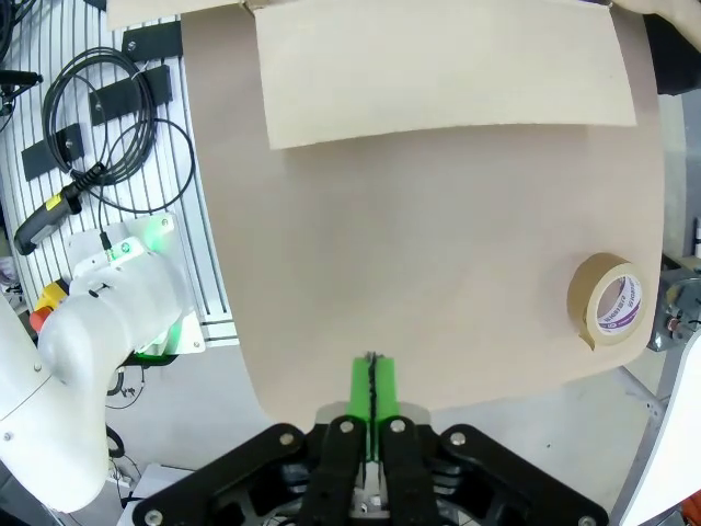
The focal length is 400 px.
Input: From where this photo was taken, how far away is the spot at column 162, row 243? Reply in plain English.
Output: Looks like 57.4 cm.
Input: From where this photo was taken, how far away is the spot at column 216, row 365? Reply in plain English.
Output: Looks like 150.7 cm.
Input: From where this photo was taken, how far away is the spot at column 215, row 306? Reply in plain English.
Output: Looks like 61.7 cm.
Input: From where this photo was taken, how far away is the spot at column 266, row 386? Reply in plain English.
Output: Looks like 48.7 cm.
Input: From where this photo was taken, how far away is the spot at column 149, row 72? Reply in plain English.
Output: Looks like 48.6 cm.
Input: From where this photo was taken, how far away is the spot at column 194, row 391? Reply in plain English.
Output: Looks like 154.7 cm.
